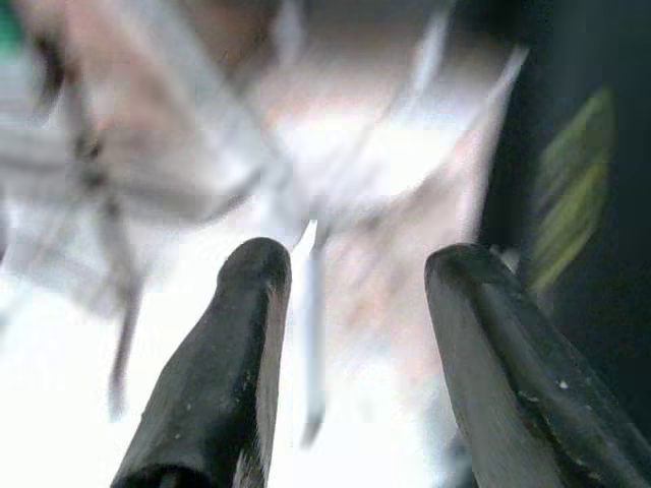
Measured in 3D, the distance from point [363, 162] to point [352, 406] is five hundred thirty millimetres.
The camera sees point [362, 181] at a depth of nine hundred thirty millimetres.
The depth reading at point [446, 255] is one hundred millimetres.
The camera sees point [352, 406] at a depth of seven hundred nine millimetres.
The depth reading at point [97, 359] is eight hundred sixteen millimetres.
